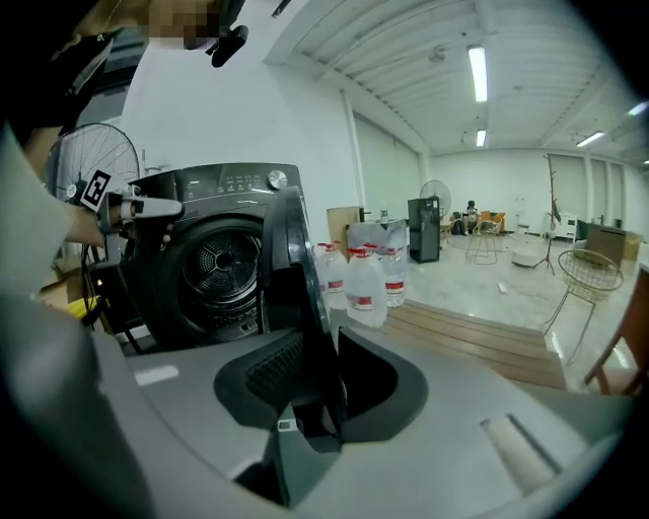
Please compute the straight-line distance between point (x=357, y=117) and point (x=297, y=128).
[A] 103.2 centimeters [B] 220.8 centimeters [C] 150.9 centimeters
[C]
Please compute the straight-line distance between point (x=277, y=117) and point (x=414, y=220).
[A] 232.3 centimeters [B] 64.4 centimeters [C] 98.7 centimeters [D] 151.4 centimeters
[A]
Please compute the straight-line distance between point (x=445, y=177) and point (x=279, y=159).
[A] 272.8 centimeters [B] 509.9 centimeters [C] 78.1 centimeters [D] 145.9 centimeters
[B]
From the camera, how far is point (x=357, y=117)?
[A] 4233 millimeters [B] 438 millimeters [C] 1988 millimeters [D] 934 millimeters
[C]
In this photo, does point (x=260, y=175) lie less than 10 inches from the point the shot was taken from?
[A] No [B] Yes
[A]
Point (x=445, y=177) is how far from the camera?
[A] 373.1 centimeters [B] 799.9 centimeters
[A]
